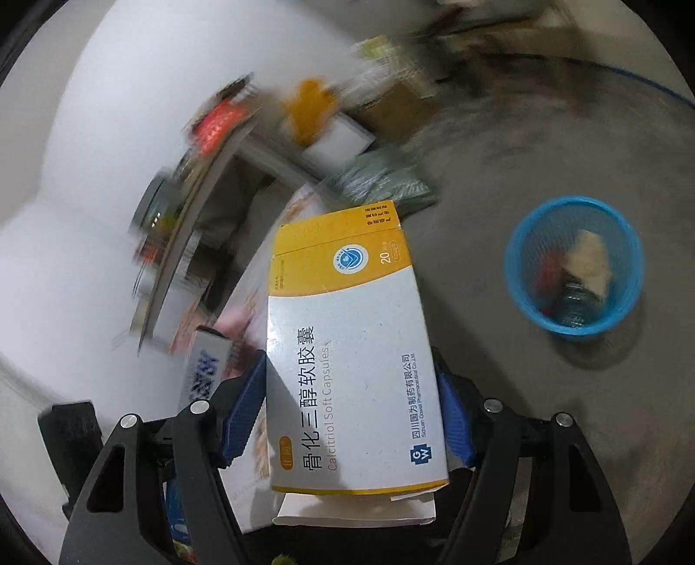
Question: what is distance of pixel <339, 171> to the camera
Use centimeters.
Answer: 116.0

Question: Tell me the distance from the viewpoint to pixel <243, 326>. Use centimeters.
Answer: 50.1

Question: Camera distance of pixel <390, 466>? Use centimeters.
Answer: 7.8

Question: Pixel <508, 241> — depth? Use centimeters.
Answer: 64.1

Question: Is it pixel <453, 102> or pixel <325, 357> that's farther from the camera?
Answer: pixel <453, 102>

Question: How far does the camera sit from pixel <158, 101>? Use centimeters.
Answer: 128.5

Question: How far off is pixel <390, 466> from pixel <158, 101>? Use centimeters.
Answer: 240.1

